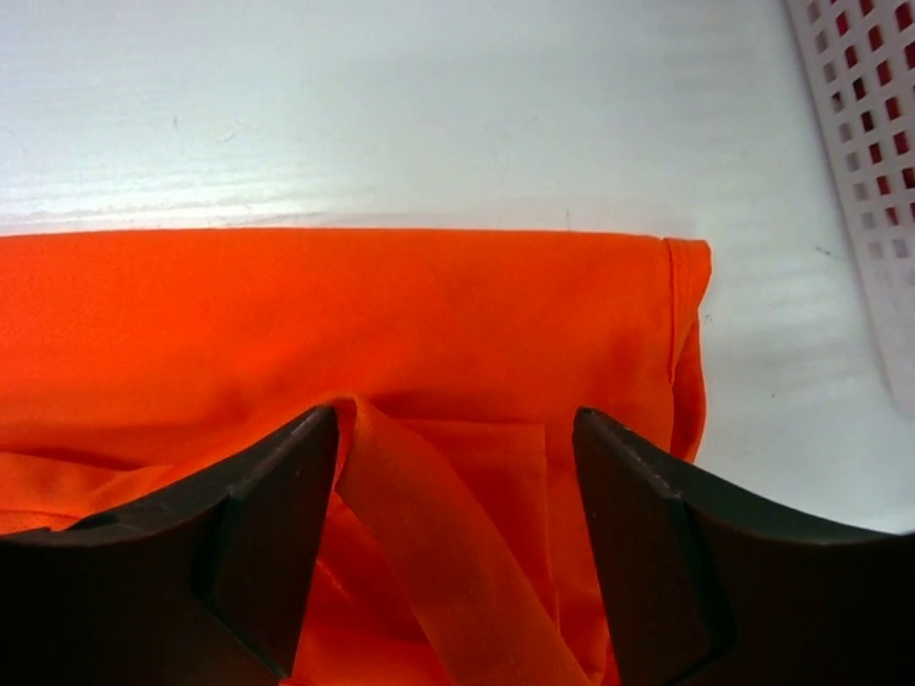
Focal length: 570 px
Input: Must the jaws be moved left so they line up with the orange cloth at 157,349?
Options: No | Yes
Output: Yes
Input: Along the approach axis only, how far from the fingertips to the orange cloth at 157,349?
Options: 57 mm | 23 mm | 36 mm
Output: 36 mm
